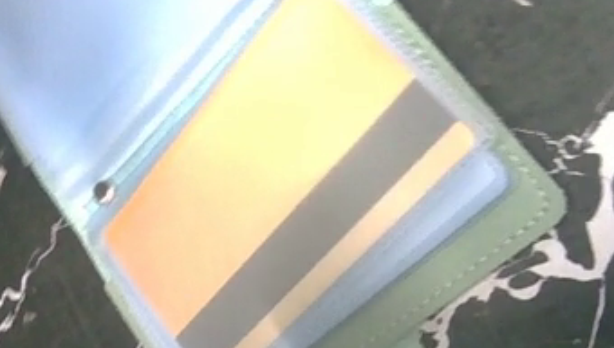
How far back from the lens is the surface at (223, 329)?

0.19 m

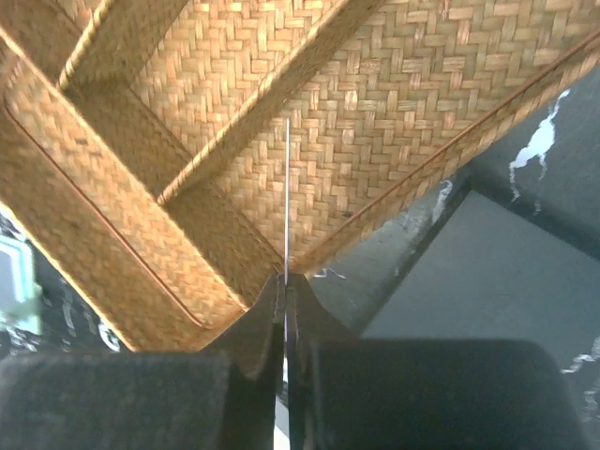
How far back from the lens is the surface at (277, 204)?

0.27 m

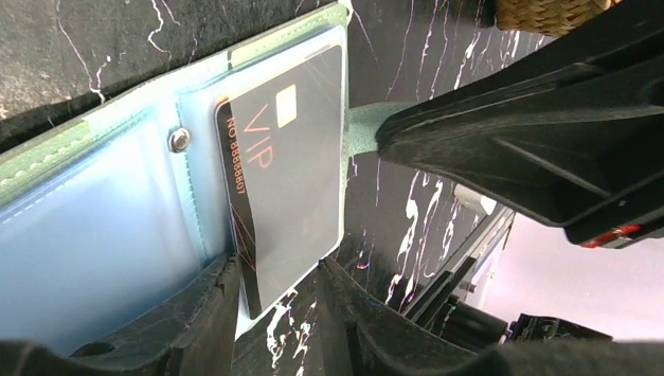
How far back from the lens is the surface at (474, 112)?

0.16 m

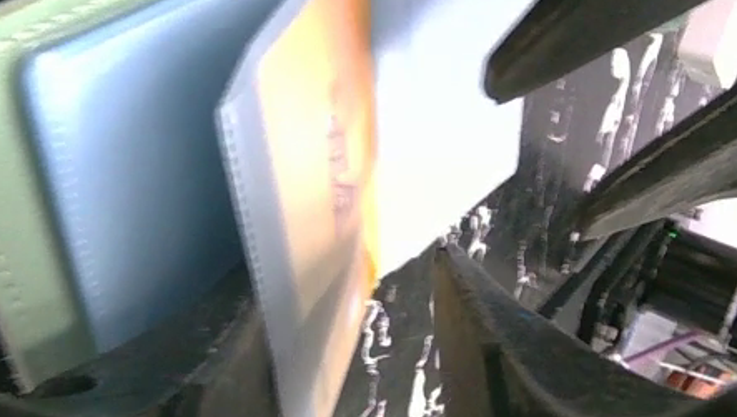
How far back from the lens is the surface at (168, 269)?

0.12 m

